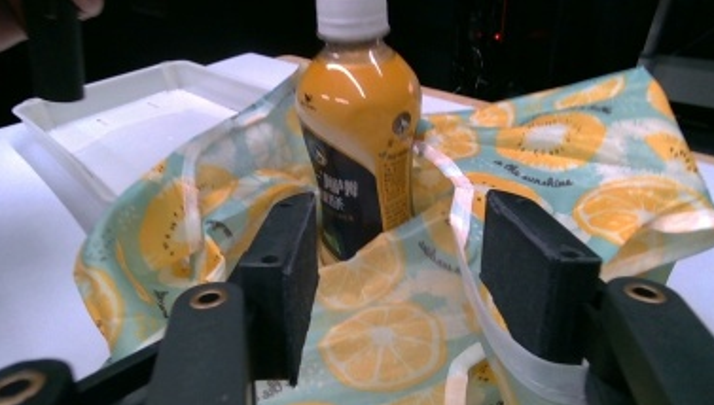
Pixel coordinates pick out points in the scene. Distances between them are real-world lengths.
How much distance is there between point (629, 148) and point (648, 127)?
0.015 m

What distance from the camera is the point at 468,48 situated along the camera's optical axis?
5.952ft

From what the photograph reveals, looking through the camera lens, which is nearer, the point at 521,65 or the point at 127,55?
the point at 127,55

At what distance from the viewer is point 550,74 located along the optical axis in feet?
5.096

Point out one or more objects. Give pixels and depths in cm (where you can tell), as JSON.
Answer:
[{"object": "white strap", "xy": [463, 203]}, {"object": "crumpled bag", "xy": [552, 146], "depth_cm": 20.1}]

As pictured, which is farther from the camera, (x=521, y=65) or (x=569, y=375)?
(x=521, y=65)

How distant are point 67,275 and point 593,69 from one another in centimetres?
205.4

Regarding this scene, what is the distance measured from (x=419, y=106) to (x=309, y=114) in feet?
0.169

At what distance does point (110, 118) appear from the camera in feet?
1.684

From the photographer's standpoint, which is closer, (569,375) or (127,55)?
(569,375)

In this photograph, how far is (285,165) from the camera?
0.277m

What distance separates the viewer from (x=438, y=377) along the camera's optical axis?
0.515ft

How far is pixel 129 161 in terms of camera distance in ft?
1.371

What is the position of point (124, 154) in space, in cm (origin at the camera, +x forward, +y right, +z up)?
(43.4, -24.4, 5.1)

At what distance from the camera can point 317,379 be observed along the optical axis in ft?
0.554

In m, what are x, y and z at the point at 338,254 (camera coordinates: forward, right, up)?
(0.231, -0.010, -0.029)

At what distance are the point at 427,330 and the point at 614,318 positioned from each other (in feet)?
0.383

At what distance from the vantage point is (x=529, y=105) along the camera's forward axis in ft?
0.776
